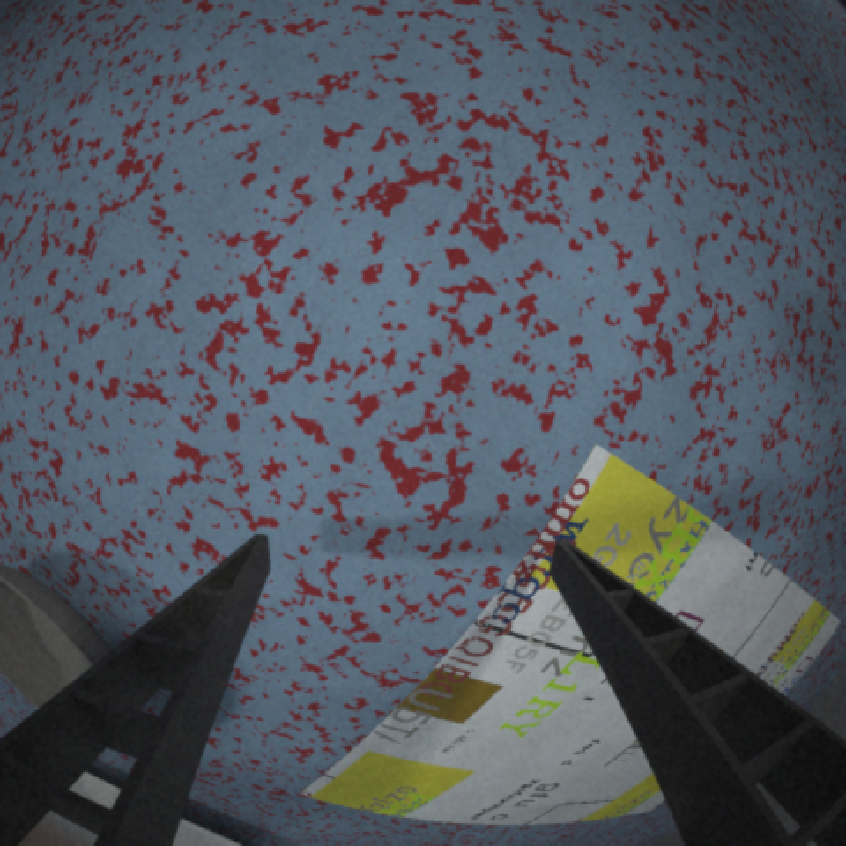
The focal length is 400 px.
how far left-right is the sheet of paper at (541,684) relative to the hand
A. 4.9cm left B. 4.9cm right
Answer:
B
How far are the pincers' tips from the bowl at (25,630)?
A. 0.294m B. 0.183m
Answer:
B
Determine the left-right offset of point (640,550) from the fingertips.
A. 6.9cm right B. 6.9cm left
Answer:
A
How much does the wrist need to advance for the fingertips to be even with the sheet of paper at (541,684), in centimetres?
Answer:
0.6cm.
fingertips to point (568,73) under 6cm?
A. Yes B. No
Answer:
B
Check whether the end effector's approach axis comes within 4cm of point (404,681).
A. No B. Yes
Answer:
A
